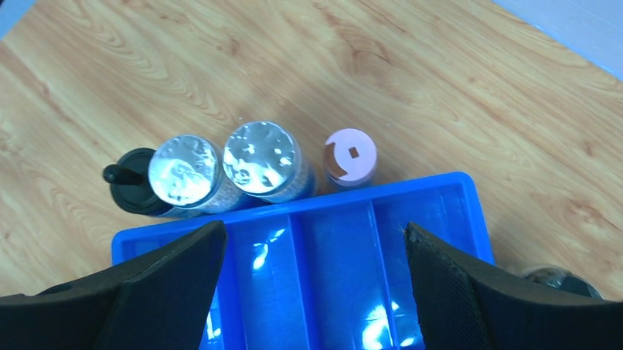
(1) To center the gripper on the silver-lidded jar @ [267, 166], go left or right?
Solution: Left.
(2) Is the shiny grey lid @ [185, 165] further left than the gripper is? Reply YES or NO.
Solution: YES.
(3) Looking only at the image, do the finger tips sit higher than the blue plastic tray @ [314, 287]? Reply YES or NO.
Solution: YES.
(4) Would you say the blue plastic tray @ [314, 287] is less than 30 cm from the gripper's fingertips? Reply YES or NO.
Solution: YES.
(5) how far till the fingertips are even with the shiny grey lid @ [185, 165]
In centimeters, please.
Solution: Approximately 9.3 cm.
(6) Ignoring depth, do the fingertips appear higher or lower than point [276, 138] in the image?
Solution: Lower.
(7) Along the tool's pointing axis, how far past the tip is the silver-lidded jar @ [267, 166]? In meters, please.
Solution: Approximately 0.089 m.
